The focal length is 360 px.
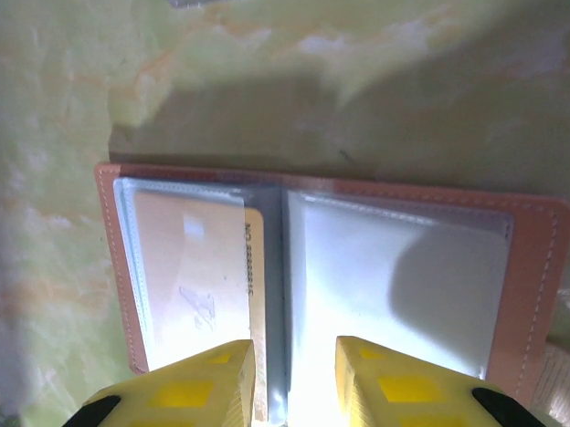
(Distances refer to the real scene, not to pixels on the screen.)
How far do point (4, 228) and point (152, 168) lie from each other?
0.421 ft

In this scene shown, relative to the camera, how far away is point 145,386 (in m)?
0.067

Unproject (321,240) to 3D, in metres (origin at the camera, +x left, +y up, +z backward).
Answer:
(-0.010, -0.008, -0.103)

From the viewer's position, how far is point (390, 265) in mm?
95

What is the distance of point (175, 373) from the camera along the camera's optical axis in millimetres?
72

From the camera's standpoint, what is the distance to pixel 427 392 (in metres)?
0.068

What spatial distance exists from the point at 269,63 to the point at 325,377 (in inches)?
4.00

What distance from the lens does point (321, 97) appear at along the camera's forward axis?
103 mm

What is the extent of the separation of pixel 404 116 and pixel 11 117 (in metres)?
0.177

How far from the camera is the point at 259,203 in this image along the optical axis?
0.355 feet

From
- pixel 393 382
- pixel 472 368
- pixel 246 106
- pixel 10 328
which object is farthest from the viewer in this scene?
pixel 10 328

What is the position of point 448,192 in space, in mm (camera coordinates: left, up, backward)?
(-44, 6, -95)

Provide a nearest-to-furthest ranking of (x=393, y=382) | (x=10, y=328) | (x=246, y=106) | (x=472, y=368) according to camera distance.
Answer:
(x=393, y=382) < (x=472, y=368) < (x=246, y=106) < (x=10, y=328)

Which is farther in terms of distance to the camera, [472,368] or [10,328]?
[10,328]

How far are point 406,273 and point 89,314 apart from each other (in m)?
0.171

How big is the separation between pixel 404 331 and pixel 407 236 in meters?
0.029

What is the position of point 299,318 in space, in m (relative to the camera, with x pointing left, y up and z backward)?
(-0.005, -0.034, -0.115)

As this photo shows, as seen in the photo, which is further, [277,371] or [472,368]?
[277,371]

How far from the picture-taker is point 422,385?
6.9 cm

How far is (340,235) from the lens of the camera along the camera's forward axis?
0.100 meters

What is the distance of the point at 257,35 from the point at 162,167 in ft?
0.197

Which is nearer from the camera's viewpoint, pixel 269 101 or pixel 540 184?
pixel 540 184

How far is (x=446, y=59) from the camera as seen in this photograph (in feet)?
0.287
